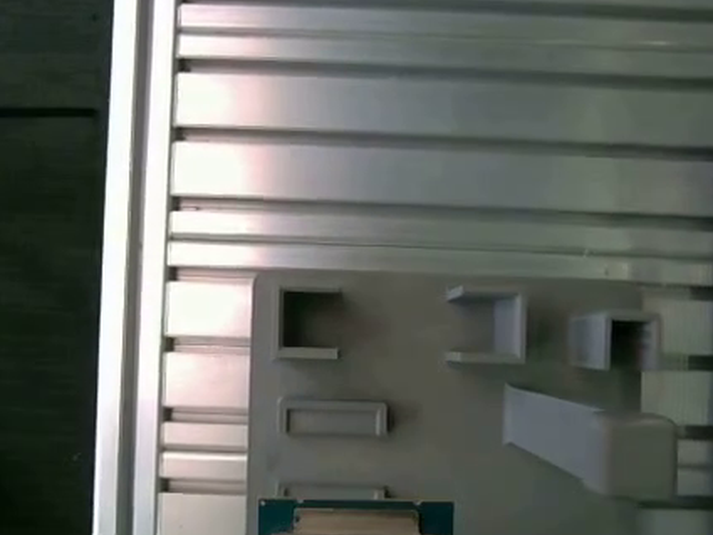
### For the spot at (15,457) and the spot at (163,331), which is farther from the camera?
spot at (15,457)

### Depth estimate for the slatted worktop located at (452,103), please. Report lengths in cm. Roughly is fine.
39

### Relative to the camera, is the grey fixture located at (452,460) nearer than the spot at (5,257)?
Yep.

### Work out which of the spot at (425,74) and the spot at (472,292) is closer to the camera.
spot at (472,292)

